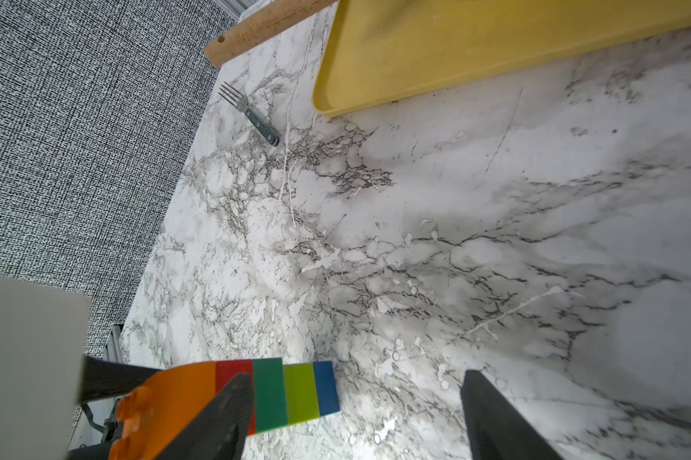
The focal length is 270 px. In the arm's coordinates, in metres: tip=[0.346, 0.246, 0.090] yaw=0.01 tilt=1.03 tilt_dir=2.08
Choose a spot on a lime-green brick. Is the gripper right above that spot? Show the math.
Lime-green brick: pixel (298, 372)
Spot straight below the gripper: (445, 379)
Offset right in the picture: about -0.084 m
Offset up in the picture: about 0.001 m
Picture right, in the arm's axes = (cos(yaw), sin(yaw)) = (cos(0.01), sin(0.01)) = (1.000, 0.010)
Picture up, in the arm's axes = (-sin(yaw), cos(yaw)) = (-0.010, 1.000)
Move = offset right * picture right + offset up * picture up = -0.084 * (1.000, 0.010) + 0.001 * (-0.010, 1.000) = (-0.084, 0.000) m
New position = tip + move = (0.346, 0.246) + (-0.084, 0.000) = (0.262, 0.246) m
Distance to move = sqrt((-0.084)^2 + 0.000^2) = 0.084 m
Lined up (within 0.02 m)? 0.084 >= 0.02, so no
